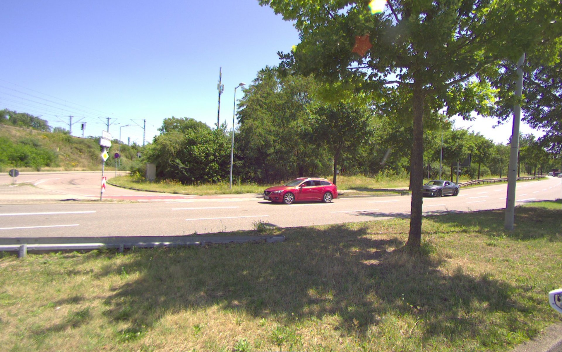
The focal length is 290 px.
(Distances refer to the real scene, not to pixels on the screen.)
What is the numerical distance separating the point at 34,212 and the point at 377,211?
12793mm

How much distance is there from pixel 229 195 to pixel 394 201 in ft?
34.7

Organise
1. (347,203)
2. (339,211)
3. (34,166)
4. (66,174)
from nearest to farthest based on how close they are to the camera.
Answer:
(339,211), (347,203), (66,174), (34,166)

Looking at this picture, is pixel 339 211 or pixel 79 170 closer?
pixel 339 211

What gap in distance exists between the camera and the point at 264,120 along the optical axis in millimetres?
32937

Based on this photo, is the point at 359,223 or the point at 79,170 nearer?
the point at 359,223

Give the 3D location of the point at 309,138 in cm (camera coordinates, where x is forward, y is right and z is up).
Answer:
(2155, 197, 281)

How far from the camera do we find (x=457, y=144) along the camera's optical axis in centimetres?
3392

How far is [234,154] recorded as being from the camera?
30888 mm

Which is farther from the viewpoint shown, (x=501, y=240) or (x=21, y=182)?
(x=21, y=182)

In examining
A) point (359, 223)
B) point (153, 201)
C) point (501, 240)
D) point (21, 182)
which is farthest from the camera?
point (21, 182)

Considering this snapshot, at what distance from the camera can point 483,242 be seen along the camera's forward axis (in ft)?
21.1

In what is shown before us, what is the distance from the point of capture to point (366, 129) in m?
22.3

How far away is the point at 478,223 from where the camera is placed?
8567mm

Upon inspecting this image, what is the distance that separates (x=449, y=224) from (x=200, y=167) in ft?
76.5

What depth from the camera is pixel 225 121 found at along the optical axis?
48.1 meters

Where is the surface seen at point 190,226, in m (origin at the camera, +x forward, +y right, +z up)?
(7.91, -2.53, -1.28)

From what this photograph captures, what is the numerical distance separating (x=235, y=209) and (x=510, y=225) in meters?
9.18

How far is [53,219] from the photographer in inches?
341

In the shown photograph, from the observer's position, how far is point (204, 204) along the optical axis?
13.8m

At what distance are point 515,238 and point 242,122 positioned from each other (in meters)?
26.3

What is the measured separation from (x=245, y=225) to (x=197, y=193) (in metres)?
14.0

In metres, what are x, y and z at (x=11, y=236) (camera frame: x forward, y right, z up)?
(6.28, -5.92, -1.22)
